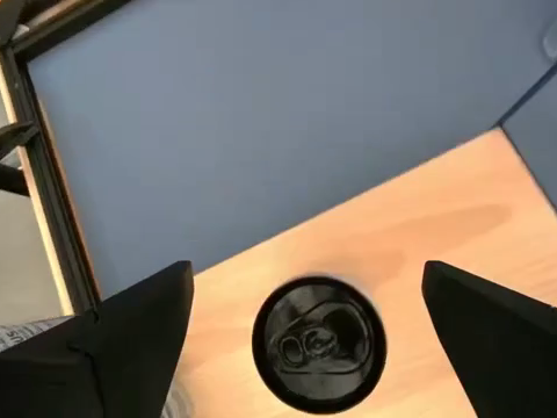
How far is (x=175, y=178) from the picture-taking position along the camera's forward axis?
38.9 centimetres

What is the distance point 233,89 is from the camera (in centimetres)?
40.1

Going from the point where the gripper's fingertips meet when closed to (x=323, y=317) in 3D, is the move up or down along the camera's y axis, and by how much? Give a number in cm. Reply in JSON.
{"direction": "down", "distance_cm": 2.6}

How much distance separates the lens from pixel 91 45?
0.45m

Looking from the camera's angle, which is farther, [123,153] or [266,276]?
[123,153]

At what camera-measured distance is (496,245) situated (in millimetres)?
289

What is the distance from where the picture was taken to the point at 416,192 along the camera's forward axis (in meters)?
0.31

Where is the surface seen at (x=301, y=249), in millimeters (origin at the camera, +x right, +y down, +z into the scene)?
(19, 34, 316)

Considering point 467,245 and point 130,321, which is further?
point 467,245

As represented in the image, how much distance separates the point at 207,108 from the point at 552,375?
15.13 inches

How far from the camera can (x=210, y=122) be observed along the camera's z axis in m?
0.40

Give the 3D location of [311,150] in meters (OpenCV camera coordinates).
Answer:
(0.032, -0.057, 0.371)

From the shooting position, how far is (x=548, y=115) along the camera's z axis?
34.1 cm

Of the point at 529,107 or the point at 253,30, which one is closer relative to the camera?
the point at 529,107

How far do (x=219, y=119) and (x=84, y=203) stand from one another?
0.17m

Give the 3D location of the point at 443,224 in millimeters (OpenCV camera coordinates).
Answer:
(132, 13, 300)

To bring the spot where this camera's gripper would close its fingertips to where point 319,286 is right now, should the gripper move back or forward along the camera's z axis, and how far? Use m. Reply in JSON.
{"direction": "forward", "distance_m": 0.058}

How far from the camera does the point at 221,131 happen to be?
1.288 feet

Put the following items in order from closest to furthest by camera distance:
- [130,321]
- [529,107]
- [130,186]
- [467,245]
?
[130,321] → [467,245] → [529,107] → [130,186]

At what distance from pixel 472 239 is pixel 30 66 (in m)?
0.53

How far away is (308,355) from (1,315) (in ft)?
4.66

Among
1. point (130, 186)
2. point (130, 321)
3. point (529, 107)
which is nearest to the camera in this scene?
point (130, 321)

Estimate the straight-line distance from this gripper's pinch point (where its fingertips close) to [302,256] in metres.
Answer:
0.21

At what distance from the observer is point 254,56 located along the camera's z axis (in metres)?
0.41

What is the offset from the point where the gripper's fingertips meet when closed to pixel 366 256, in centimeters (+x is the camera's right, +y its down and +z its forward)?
(6.2, 1.8, 19.6)

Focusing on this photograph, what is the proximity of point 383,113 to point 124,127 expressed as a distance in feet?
0.91

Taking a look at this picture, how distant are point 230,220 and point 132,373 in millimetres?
299
